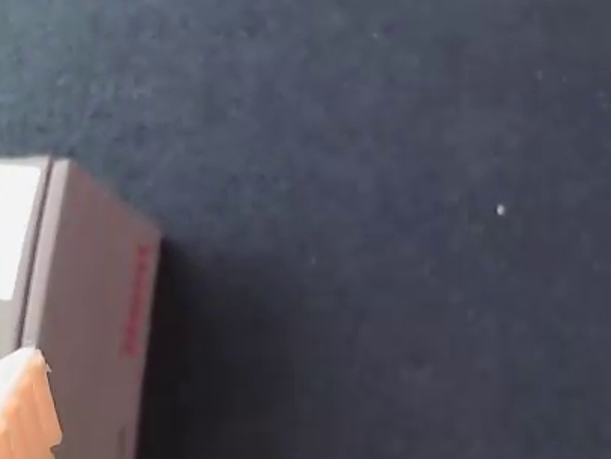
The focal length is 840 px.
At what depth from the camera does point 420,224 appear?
0.319 meters

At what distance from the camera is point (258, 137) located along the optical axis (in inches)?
13.57

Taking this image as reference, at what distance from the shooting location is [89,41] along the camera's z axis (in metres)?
0.380

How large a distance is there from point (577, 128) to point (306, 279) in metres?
0.124

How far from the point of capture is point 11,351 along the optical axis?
9.49 inches

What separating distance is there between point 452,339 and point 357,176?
0.075 metres

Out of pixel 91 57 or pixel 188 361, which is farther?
pixel 91 57

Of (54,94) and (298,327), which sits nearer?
(298,327)

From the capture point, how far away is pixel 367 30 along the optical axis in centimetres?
34.9

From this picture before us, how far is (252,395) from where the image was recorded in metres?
0.314

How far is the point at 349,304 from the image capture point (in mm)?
316

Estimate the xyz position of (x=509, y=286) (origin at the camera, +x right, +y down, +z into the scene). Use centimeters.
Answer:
(7.6, 2.1, 30.5)

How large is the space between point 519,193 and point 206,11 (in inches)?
6.50

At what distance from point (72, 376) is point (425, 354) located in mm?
129

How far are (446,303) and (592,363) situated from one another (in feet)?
0.198

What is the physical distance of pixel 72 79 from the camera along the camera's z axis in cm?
37.5

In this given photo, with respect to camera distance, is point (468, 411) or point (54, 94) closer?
point (468, 411)

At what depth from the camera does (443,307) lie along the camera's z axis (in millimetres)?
308

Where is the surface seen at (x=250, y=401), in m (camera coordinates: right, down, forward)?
(-0.021, 0.066, 0.313)

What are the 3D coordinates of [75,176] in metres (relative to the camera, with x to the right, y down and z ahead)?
(-0.076, -0.018, 0.264)

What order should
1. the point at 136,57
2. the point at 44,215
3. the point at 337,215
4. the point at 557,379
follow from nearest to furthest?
1. the point at 44,215
2. the point at 557,379
3. the point at 337,215
4. the point at 136,57

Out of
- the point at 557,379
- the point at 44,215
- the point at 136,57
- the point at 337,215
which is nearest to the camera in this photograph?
the point at 44,215

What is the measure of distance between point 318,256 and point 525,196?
0.084 meters
